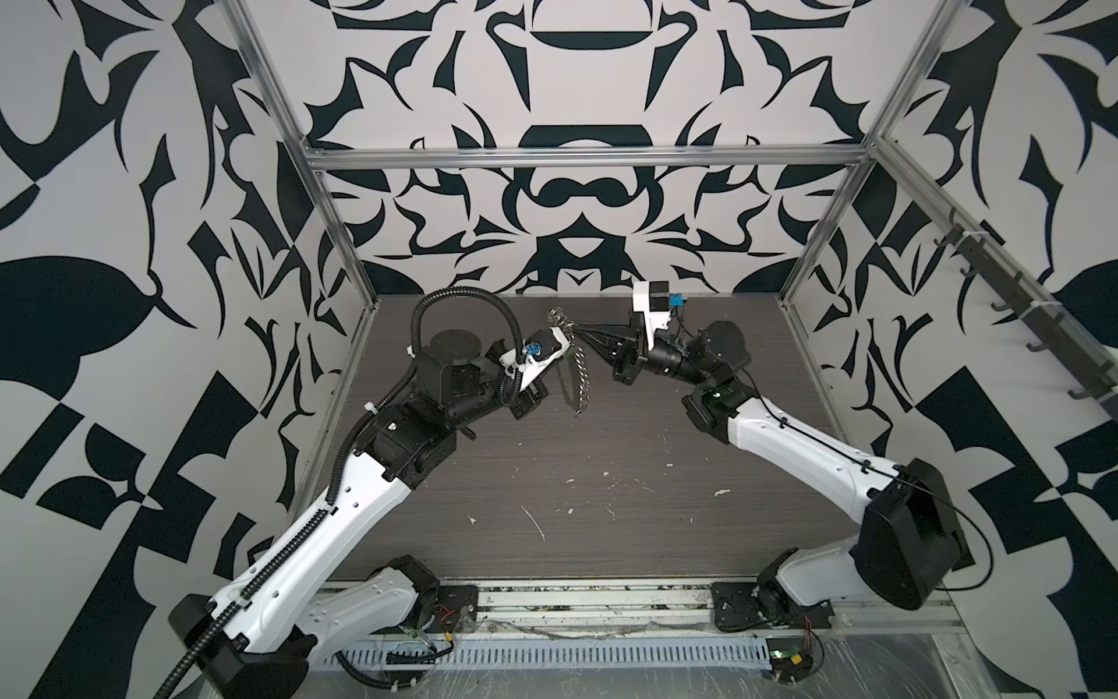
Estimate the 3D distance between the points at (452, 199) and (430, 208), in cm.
6.5
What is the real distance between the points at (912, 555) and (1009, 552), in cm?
42.9
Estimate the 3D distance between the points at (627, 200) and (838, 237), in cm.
52.1
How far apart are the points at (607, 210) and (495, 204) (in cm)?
27.1
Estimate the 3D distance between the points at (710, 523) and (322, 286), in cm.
100.1
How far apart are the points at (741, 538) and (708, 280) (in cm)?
68.2
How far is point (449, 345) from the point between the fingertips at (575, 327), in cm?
20.2
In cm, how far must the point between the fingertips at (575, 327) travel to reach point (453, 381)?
20.8
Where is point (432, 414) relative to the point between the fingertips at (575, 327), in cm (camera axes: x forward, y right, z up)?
-12.8, -16.5, -10.2
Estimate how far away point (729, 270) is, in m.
1.213
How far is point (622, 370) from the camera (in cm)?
61.8
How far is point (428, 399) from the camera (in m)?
0.492
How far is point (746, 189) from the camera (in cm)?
103.0
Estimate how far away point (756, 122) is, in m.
0.907
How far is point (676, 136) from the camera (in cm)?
93.7
